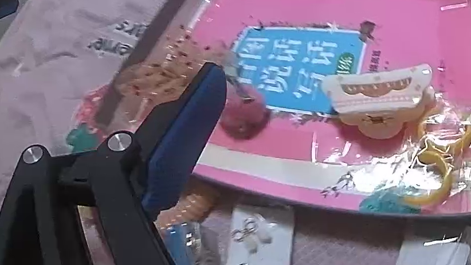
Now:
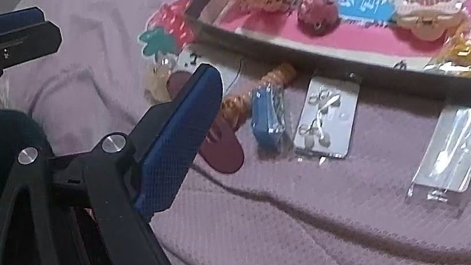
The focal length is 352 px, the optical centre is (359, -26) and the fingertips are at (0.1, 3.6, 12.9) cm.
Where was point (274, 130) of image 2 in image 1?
out of view
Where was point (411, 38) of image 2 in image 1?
[359, 137]
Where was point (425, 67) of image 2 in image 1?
[378, 183]
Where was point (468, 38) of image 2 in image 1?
[436, 134]
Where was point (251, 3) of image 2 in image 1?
[166, 96]
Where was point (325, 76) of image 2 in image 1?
[251, 203]
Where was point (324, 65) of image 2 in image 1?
[247, 191]
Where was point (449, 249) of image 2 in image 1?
out of view
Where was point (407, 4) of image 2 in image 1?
[349, 96]
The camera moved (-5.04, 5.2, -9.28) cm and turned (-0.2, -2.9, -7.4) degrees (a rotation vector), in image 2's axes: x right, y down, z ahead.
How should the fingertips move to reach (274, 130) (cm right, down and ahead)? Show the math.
In image 1: out of view, so can't triangulate
Estimated depth ≈ 22.5 cm
Right of the camera ≈ -6.0 cm
Down from the camera ≈ 10.9 cm
From the fingertips = (right, down, depth) - fingertips = (-6.0, 10.9, 22.5) - (0.1, 3.6, 12.9) = (-6.1, 7.3, 9.6) cm
Would the fingertips close on that exact spot? no
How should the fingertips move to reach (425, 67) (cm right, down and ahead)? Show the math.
In image 1: (378, 183)
Lens distortion: too large to triangulate
Estimated depth ≈ 28.4 cm
Right of the camera ≈ 5.5 cm
Down from the camera ≈ 7.8 cm
From the fingertips = (right, down, depth) - fingertips = (5.5, 7.8, 28.4) - (0.1, 3.6, 12.9) = (5.4, 4.2, 15.5) cm
Would the fingertips close on that exact spot? no
